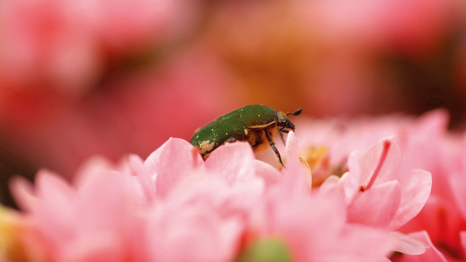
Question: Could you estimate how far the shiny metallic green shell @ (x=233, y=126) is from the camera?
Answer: Roughly 8.4 centimetres.

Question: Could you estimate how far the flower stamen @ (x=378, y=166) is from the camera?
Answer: Roughly 7.2 centimetres.

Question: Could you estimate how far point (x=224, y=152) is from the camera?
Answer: Roughly 6.9 centimetres.

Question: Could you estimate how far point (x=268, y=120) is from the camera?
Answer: Roughly 8.7 centimetres.

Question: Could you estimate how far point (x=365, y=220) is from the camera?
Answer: Roughly 6.8 centimetres.

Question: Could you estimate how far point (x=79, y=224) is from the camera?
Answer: Roughly 5.9 centimetres.

